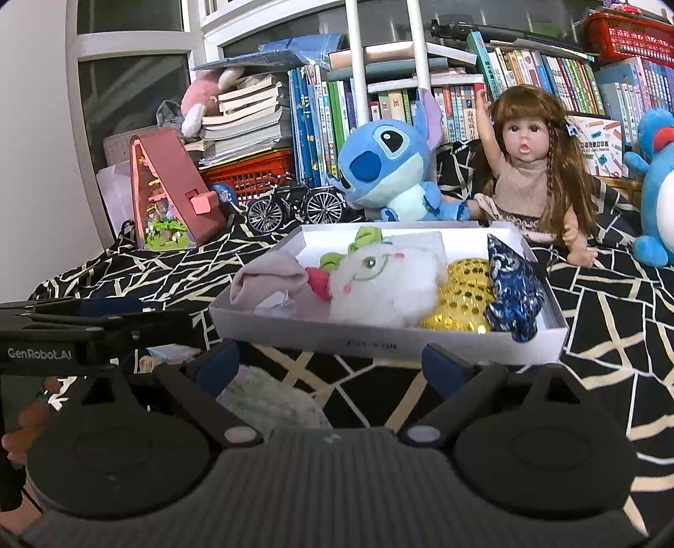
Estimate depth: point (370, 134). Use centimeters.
41.0 centimeters.
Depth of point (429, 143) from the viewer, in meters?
0.418 meters.
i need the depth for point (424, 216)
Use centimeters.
42.3 centimeters.
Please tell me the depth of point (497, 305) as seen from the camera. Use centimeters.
19.7 centimeters.
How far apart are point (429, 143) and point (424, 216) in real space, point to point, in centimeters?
11.1 centimeters.
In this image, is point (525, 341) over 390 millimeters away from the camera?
No.
